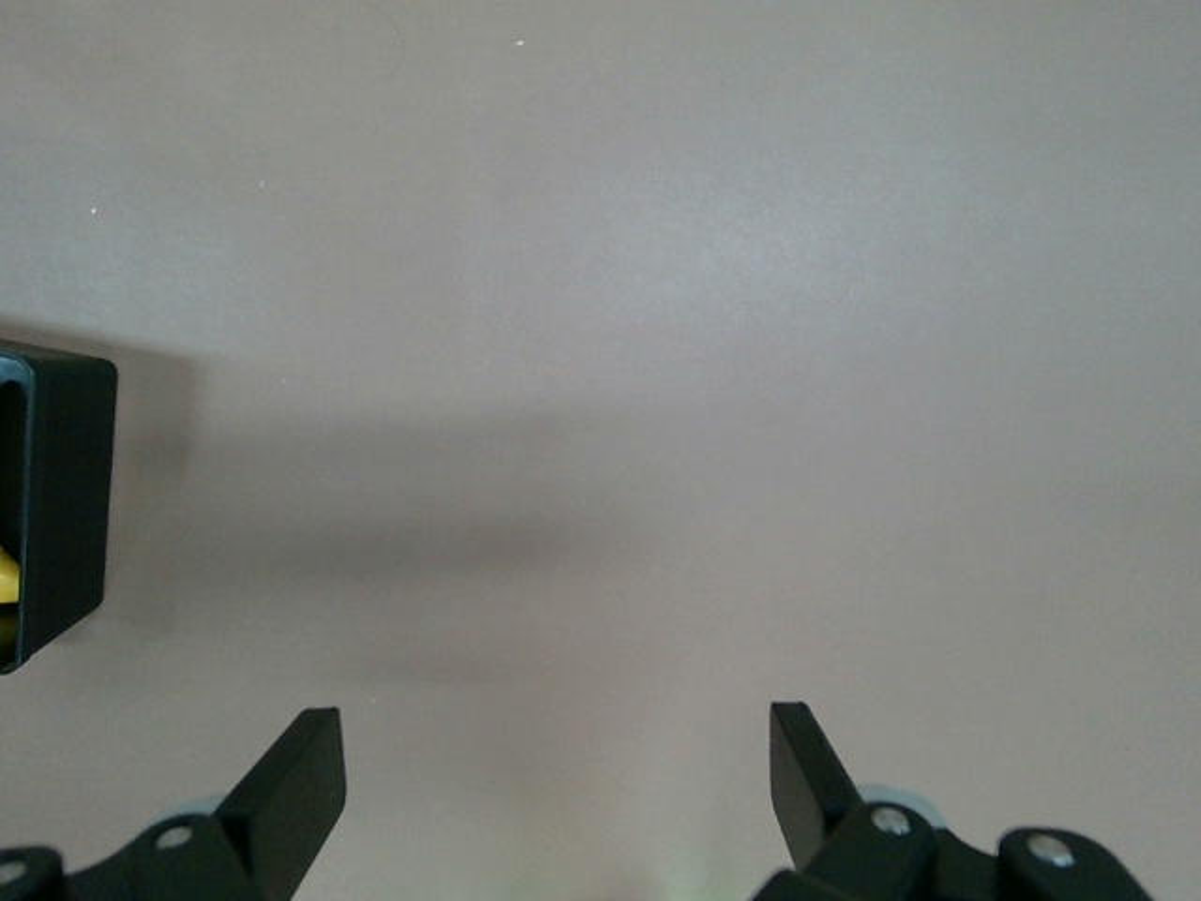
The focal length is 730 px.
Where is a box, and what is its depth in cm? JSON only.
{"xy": [57, 496], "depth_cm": 54.4}
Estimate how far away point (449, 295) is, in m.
0.59
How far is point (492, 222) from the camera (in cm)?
57.5
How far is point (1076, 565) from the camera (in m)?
0.61
